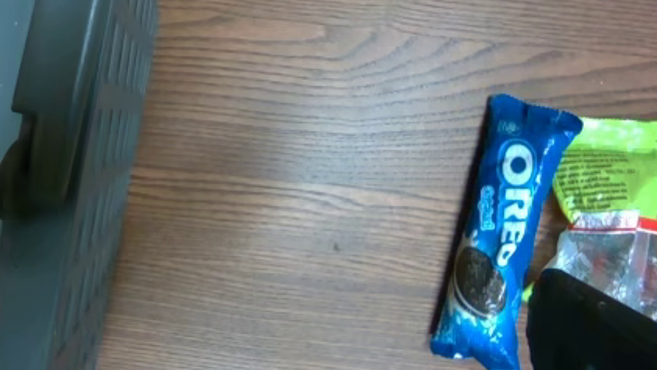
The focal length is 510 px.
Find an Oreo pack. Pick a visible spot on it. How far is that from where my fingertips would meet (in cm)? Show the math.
Where the fingertips would meet: pixel (250, 296), depth ≈ 9.5 cm
Oreo pack: pixel (531, 130), depth ≈ 36.4 cm
Forward = object depth - fingertip depth = 36.4 - 9.5 = 26.9 cm
Right of the fingertips ≈ 20.0 cm
Down from the fingertips ≈ -2.4 cm
Distance = √(forward² + right² + down²) = √(26.9² + 20.0² + (-2.4)²) = 33.6 cm
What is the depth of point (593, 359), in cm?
7.0
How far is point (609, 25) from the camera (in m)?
0.40
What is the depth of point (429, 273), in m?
0.39
